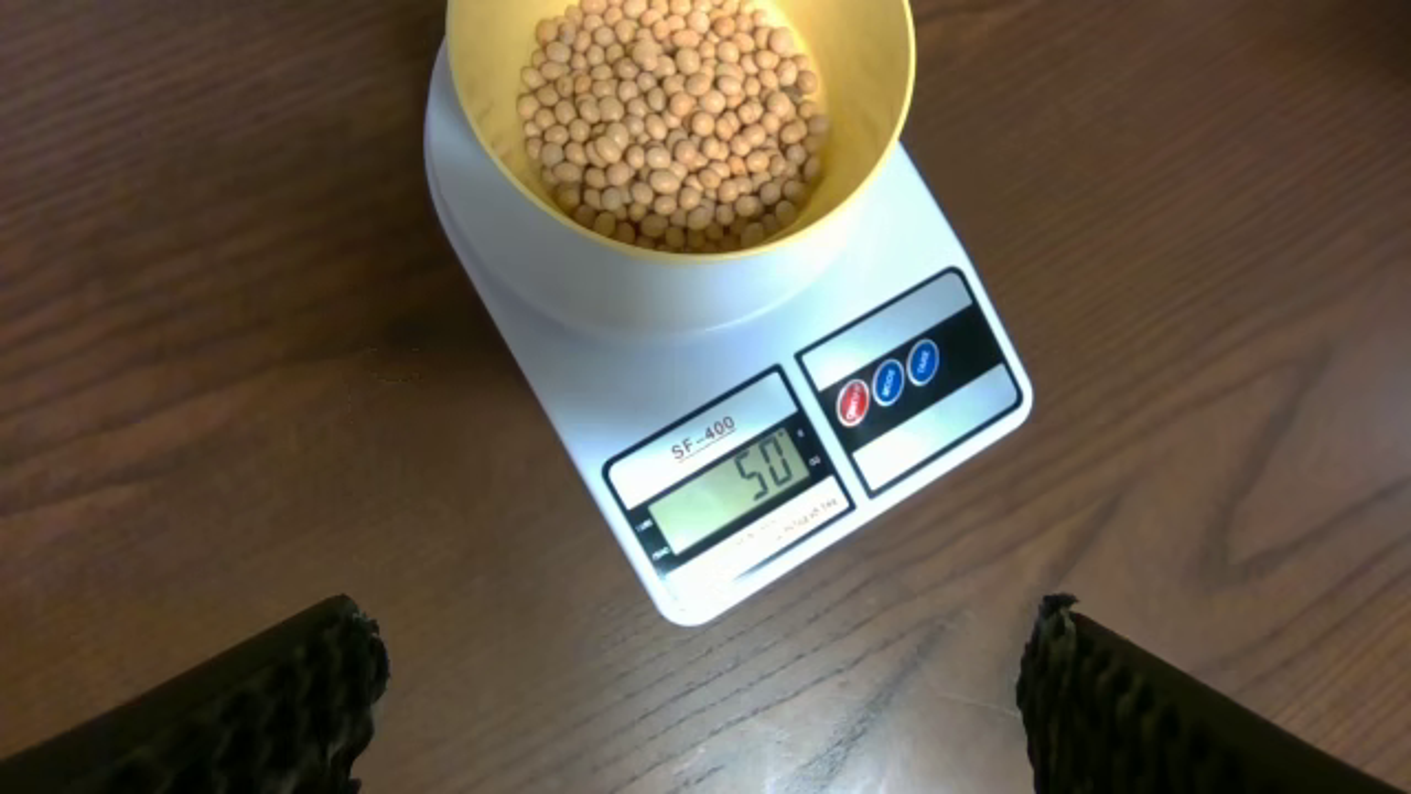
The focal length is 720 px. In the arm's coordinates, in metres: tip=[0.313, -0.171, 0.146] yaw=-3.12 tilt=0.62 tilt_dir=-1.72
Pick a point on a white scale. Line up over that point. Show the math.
White scale: at (752, 431)
Spot straight below the gripper: (655, 570)
Offset right in the picture ≈ 0.030 m
Offset up in the picture ≈ 0.044 m
Picture right, in the arm's axes = (cos(yaw), sin(yaw)) = (cos(-3.12), sin(-3.12)) = (-1.000, -0.022)
Picture up, in the arm's axes = (-sin(yaw), cos(yaw)) = (0.022, -1.000)
Move = offset right · picture right + offset up · picture up = 0.030 · (-1.000, -0.022) + 0.044 · (0.022, -1.000) = (-0.029, -0.045) m
Target = tip + move = (0.313, -0.171) + (-0.029, -0.045) = (0.284, -0.216) m
Length of the move = √((-0.029)² + (-0.045)²) = 0.054 m
Lined up to begin with (within 0.02 m)? 0.054 ≥ 0.02, so no
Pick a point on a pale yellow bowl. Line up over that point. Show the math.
Pale yellow bowl: at (854, 34)
Spot straight below the gripper: (655, 570)
Offset right in the picture ≈ 0.051 m
Offset up in the picture ≈ 0.155 m
Picture right, in the arm's axes = (cos(yaw), sin(yaw)) = (cos(-3.12), sin(-3.12)) = (-1.000, -0.022)
Picture up, in the arm's axes = (-sin(yaw), cos(yaw)) = (0.022, -1.000)
Move = offset right · picture right + offset up · picture up = 0.051 · (-1.000, -0.022) + 0.155 · (0.022, -1.000) = (-0.048, -0.156) m
Target = tip + move = (0.313, -0.171) + (-0.048, -0.156) = (0.265, -0.327) m
Length of the move = √((-0.048)² + (-0.156)²) = 0.163 m
Lined up to begin with (within 0.02 m)? 0.163 ≥ 0.02, so no
